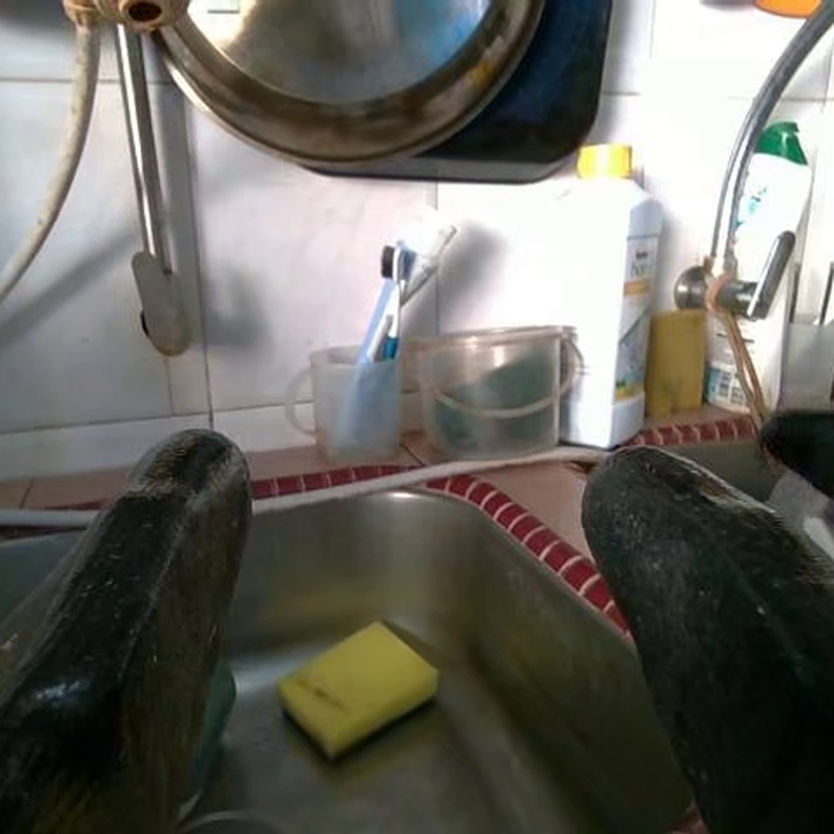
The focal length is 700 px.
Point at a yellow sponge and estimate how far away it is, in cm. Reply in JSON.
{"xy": [355, 685], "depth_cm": 46.8}
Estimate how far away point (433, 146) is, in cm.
50.2
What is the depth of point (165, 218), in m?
0.47
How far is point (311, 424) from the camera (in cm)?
55.6
